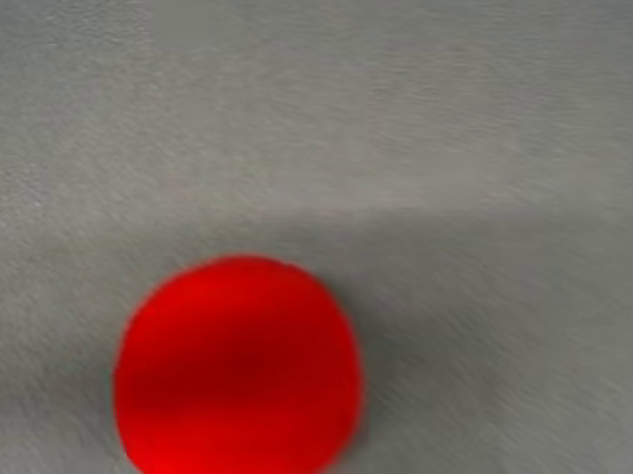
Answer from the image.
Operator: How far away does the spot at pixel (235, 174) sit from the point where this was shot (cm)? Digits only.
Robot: 13.7
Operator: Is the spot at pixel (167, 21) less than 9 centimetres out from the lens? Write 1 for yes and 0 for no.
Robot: 0
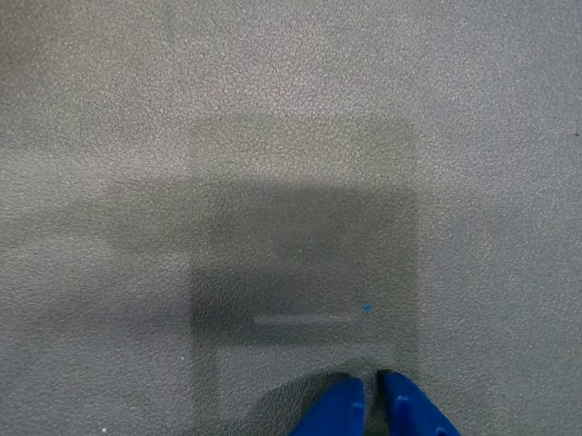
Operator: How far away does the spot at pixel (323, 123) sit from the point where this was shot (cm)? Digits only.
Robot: 10.6
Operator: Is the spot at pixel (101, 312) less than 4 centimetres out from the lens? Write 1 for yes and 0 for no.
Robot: 0
